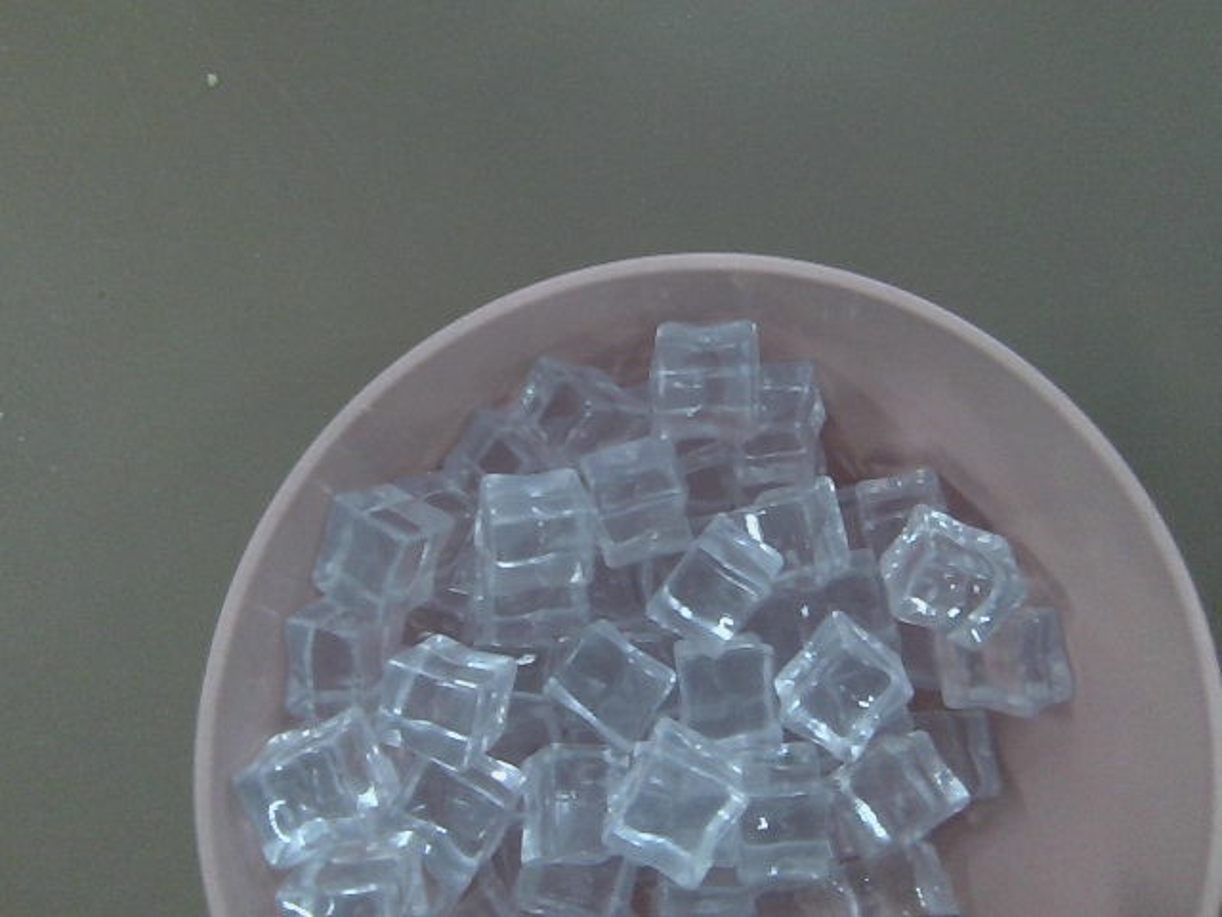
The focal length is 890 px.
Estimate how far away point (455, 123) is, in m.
0.286
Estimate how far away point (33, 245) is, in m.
0.285
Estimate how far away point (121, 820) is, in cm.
26.7
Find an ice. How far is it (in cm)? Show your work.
Position in the image: (842, 686)
Opposite edges: (801, 734), (881, 644)
Span in the image = sqrt((881 - 801)^2 + (734 - 644)^2) = 120 px
Real span: about 2.9 cm
Depth = focal length * real span / span in the image = 890 * 2.9 / 120 = 21.5 cm
